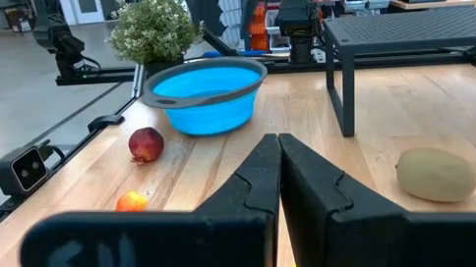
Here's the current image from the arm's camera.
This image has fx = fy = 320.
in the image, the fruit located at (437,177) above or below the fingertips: Below
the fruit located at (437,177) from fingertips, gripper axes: Right 7 in, then down 5 in, then forward 6 in
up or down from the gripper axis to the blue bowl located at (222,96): Down
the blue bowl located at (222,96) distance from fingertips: 13 in
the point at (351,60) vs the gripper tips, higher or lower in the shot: Higher
